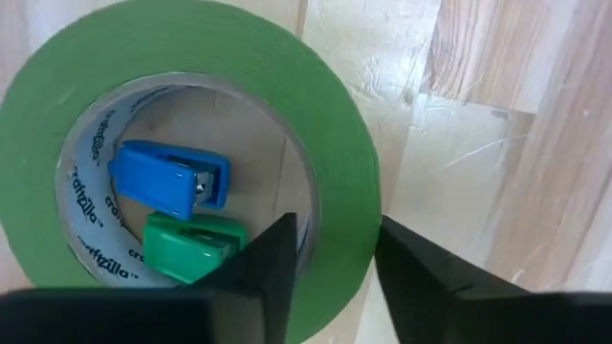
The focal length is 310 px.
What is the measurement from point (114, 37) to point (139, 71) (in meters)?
0.010

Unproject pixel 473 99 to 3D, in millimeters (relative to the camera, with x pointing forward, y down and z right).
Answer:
(110, -26, 59)

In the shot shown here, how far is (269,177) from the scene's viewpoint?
118 mm

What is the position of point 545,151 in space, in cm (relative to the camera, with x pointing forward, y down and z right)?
(11.3, -0.8, 8.8)

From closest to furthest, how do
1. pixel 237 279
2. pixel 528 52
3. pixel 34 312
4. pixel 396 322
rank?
pixel 34 312
pixel 237 279
pixel 396 322
pixel 528 52

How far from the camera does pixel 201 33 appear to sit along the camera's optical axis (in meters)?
0.080

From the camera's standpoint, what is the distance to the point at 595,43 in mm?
104

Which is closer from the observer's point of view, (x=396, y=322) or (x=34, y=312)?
(x=34, y=312)

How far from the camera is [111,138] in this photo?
0.105 meters

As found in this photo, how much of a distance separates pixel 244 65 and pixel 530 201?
115mm

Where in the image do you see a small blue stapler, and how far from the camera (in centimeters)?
(172, 180), 9.4 centimeters

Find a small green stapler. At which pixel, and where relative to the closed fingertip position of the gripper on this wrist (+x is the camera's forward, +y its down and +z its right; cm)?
[191, 246], offset (-0.6, 0.6, -4.9)

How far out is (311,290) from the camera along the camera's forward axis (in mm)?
98

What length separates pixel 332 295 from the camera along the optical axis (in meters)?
0.098

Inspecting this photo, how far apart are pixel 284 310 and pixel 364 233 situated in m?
0.032

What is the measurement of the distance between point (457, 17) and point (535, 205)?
7.6 centimetres

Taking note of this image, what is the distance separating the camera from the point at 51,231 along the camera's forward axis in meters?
0.095

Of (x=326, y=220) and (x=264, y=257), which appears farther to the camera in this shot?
(x=326, y=220)

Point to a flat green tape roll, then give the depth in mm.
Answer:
(354, 163), 88 mm

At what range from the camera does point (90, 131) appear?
0.092 meters
